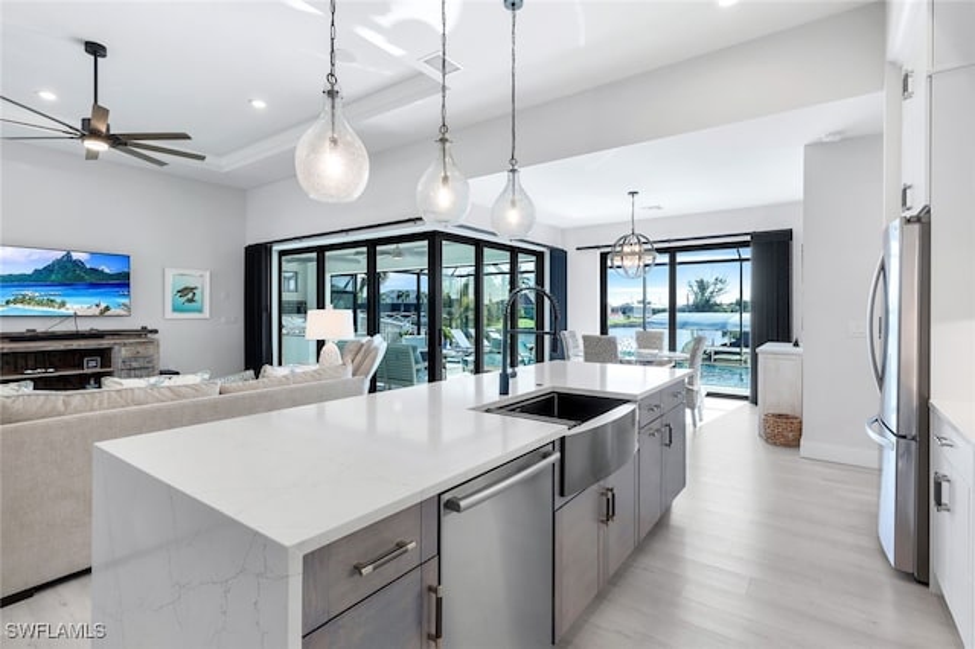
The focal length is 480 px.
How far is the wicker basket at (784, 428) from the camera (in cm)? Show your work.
Opposite edges: (761, 430), (802, 430)
True size ≈ 35.9 cm
Apparent size = 802 - 761 = 41 px
Depth = focal length * true size / apparent size = 480 * 35.9 / 41 = 420.3 cm
